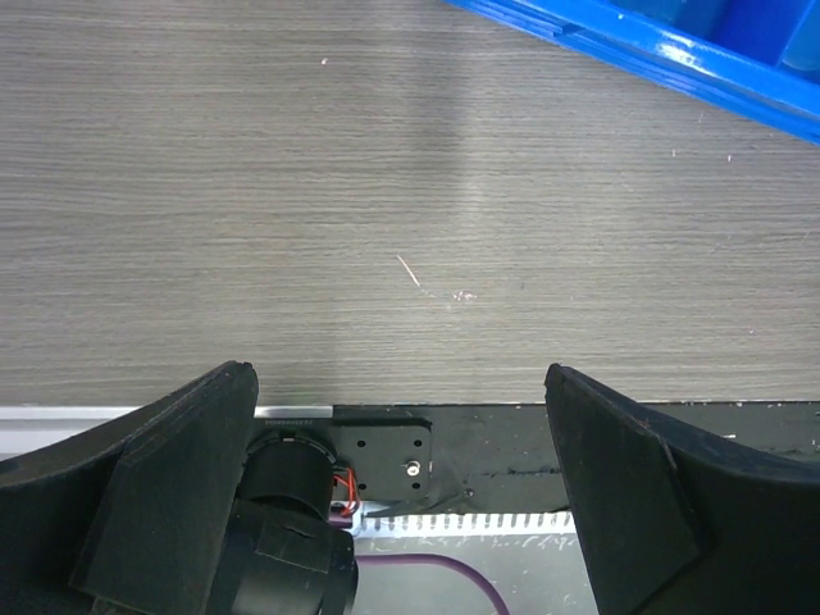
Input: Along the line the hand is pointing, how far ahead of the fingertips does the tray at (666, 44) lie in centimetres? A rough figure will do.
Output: 12 cm
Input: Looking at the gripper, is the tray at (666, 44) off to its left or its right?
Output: right
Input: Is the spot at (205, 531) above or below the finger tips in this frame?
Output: below
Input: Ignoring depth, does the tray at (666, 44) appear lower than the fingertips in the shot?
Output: no
